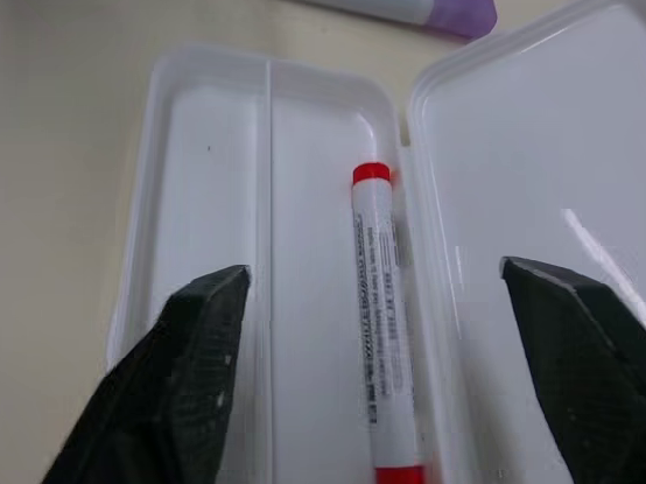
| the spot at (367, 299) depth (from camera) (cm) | 14.8 |
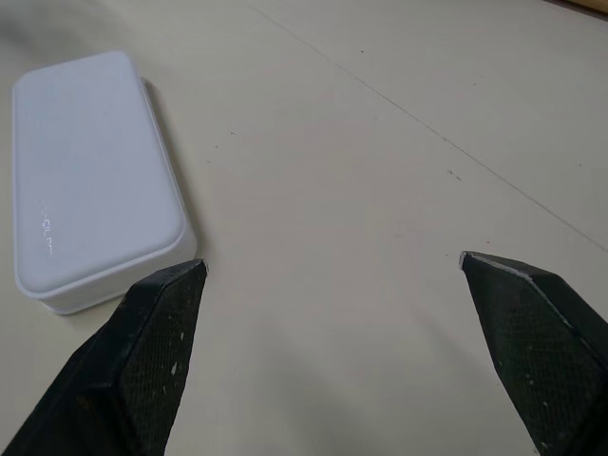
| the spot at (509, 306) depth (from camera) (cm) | 8.0 |
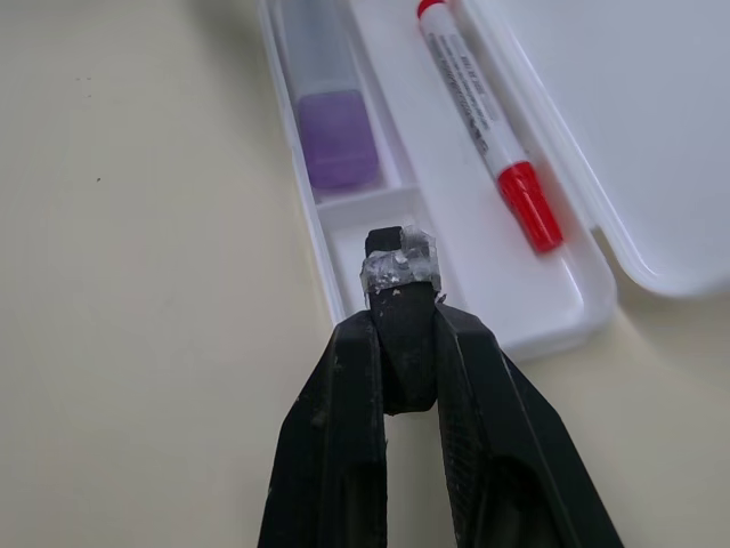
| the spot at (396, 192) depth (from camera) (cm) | 16.4 |
